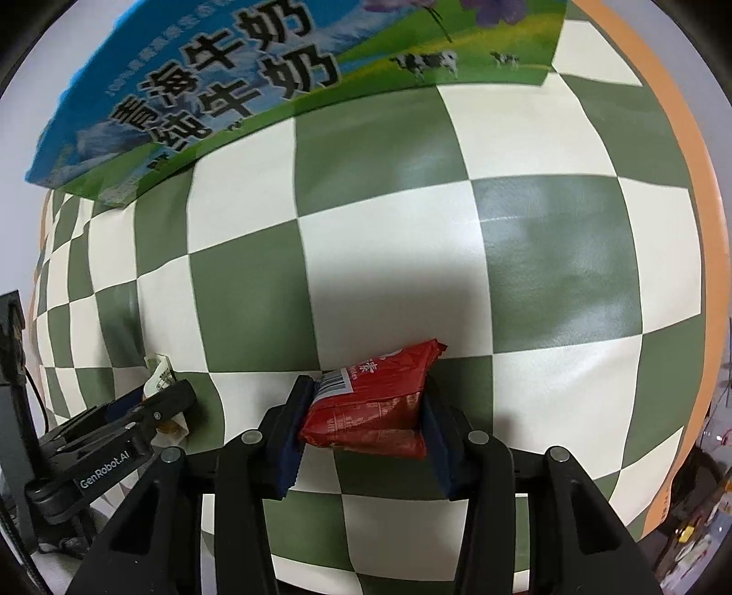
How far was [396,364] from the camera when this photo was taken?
109mm

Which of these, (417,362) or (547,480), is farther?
(417,362)

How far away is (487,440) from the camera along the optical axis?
71 mm

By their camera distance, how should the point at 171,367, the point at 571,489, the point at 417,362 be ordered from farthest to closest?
the point at 171,367
the point at 417,362
the point at 571,489

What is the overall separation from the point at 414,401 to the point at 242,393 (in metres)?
0.094

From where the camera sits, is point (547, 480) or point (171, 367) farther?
point (171, 367)

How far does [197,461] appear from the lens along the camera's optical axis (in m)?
0.065

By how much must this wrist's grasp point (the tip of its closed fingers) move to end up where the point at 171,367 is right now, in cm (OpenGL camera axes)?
(-12.9, 0.0, -2.5)

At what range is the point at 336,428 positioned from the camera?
93 millimetres

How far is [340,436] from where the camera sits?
92 mm

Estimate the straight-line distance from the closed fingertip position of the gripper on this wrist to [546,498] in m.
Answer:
0.093

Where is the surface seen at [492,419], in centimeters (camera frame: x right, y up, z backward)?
(5.7, -4.7, -10.7)

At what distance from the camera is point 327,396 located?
0.102 metres

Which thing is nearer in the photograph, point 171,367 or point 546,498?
point 546,498

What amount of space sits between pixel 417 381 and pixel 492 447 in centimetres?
4.0

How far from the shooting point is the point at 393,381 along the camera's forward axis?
10.4 cm

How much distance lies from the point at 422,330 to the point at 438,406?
0.035 meters

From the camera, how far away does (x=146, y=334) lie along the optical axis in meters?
0.159

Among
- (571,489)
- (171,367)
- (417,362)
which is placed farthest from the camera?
(171,367)

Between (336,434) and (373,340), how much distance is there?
4.4cm

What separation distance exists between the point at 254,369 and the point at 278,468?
7.7 cm

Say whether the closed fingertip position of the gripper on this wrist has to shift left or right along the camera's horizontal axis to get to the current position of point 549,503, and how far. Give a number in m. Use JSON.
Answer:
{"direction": "right", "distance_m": 0.050}

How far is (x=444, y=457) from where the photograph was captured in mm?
72

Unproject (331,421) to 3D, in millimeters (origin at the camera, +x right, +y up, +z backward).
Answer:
(-11, -38, -93)

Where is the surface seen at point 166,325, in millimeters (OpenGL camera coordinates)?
(-129, -8, -152)
